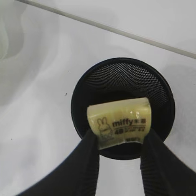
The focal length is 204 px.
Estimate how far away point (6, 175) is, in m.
0.240
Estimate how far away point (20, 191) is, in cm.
23.6
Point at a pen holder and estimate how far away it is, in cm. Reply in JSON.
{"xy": [123, 85], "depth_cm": 23.8}
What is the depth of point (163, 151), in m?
0.089
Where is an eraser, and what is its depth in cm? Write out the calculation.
Location: (119, 120)
Edge pixels: (90, 127), (151, 119)
Size in pixels = √((151 − 90)² + (127 − 119)²) = 62 px
Actual size ≈ 3.2 cm
Depth = focal length × actual size ÷ size in pixels = 204 × 3.2 ÷ 62 = 10.5 cm
